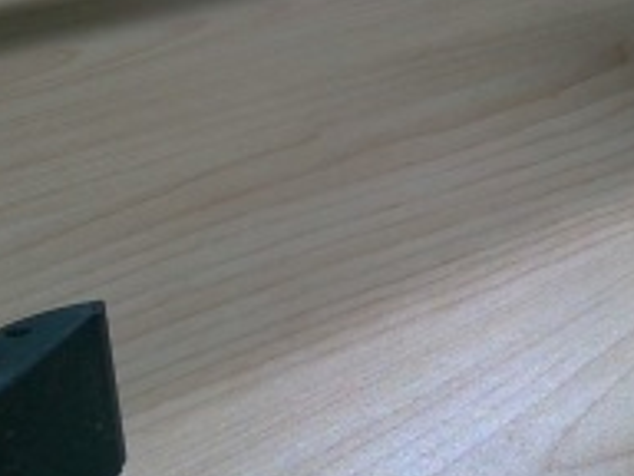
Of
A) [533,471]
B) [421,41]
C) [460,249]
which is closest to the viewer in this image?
[533,471]

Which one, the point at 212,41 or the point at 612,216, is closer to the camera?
the point at 612,216

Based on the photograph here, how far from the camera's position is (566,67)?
0.29 metres

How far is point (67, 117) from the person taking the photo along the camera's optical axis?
0.26 m

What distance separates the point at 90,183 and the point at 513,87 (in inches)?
6.26

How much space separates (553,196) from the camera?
22.3cm

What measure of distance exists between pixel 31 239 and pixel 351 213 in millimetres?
92

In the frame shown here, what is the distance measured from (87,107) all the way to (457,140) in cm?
13.3

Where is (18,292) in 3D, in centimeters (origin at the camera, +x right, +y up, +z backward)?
(-7.8, -1.5, -19.6)

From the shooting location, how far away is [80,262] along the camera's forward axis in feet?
0.67

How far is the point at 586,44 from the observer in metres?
0.30

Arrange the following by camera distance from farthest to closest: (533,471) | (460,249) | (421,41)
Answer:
(421,41) > (460,249) > (533,471)

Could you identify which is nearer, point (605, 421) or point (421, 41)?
point (605, 421)

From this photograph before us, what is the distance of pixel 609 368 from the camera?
169 mm

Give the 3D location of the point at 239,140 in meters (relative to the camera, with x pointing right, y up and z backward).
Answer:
(-0.026, 0.033, -0.250)

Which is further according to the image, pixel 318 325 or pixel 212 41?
pixel 212 41

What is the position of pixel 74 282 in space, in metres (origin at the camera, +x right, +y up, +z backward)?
(-0.064, -0.012, -0.198)

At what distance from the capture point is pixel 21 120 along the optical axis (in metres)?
0.26

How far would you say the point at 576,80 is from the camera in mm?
281

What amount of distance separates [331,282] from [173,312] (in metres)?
0.04

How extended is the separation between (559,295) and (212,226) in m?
0.10

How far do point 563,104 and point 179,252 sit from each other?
6.12 inches

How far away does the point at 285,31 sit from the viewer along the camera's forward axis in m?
0.32
